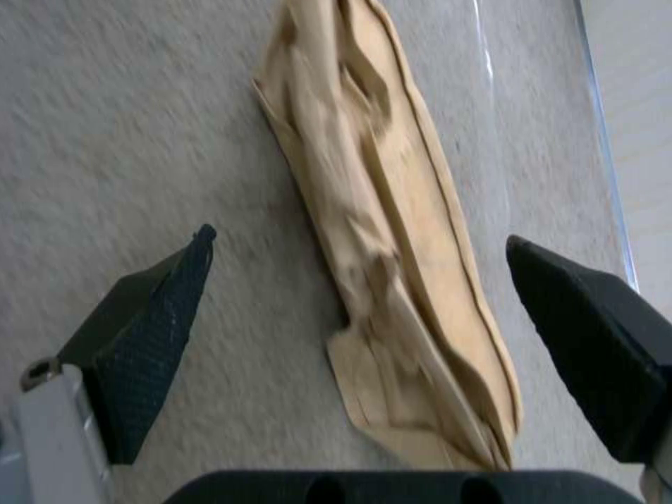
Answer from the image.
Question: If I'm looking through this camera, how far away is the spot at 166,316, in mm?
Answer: Approx. 89 millimeters.

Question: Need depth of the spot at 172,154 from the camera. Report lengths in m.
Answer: Approx. 0.13 meters.

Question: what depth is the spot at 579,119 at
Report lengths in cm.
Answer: Approx. 54 centimeters.

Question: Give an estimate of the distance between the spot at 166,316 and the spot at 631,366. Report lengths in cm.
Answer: Approx. 11 centimeters.

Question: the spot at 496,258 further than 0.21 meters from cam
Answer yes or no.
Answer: Yes.

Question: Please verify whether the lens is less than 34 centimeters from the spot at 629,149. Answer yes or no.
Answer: No.

